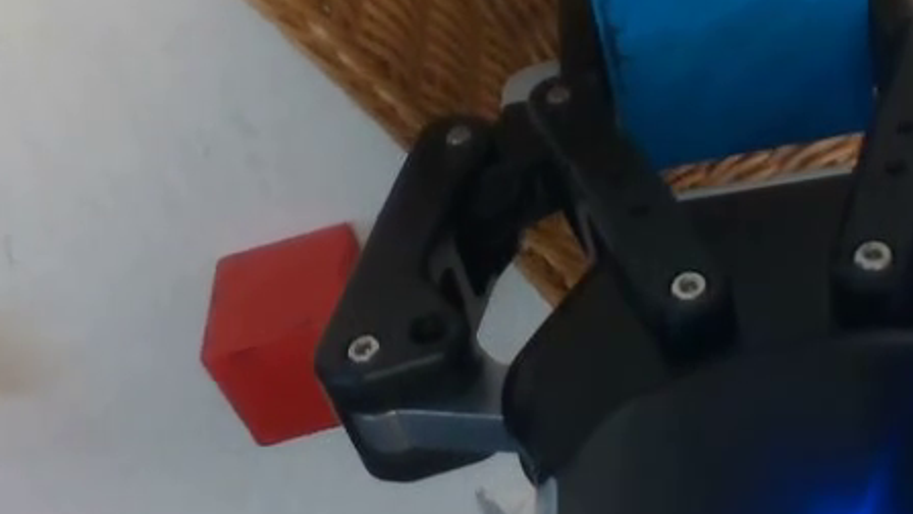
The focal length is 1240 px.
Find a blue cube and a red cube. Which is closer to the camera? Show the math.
Blue cube: at (693, 1), depth ≈ 19.3 cm
Red cube: at (278, 290), depth ≈ 42.5 cm
Compare the depths: 19.3 < 42.5
Answer: blue cube
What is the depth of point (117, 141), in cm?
41.0
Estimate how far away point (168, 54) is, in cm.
39.1
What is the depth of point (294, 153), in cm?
42.1
